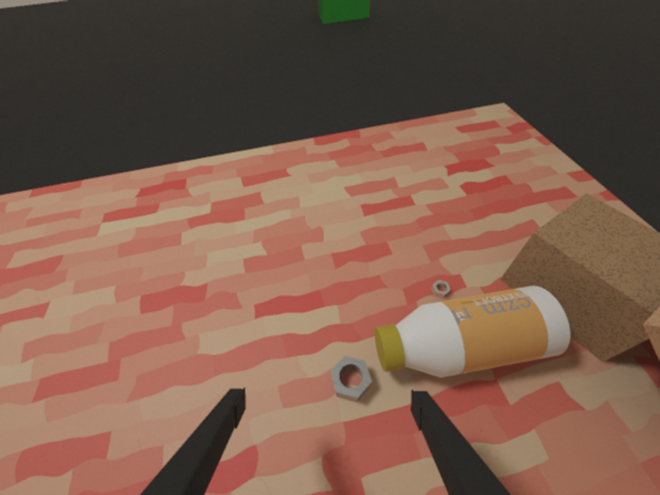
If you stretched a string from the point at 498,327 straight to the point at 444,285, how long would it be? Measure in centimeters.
7

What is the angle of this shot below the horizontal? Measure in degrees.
52

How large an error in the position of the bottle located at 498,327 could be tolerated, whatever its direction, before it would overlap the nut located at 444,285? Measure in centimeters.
2

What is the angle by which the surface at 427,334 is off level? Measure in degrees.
28

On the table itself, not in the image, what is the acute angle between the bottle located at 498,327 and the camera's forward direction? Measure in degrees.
84

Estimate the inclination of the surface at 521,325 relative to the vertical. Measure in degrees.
69

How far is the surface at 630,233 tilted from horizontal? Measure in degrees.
0

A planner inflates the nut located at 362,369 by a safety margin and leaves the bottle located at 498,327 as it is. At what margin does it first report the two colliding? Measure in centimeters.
1

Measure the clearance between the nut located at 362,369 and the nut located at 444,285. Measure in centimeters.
9

